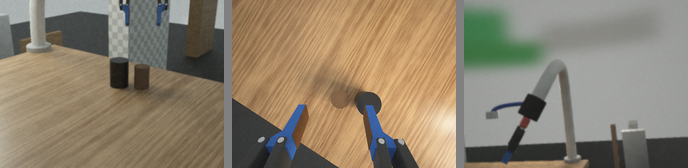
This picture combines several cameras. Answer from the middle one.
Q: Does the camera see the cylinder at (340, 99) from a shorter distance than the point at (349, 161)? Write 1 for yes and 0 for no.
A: 1
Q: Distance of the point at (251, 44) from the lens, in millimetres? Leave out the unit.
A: 305
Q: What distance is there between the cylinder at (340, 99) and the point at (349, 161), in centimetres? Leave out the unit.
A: 17.4
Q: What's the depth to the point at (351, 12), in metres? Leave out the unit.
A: 0.303
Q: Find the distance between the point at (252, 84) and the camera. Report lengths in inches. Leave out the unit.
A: 11.8
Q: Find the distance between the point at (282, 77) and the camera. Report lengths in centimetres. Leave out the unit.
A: 29.9
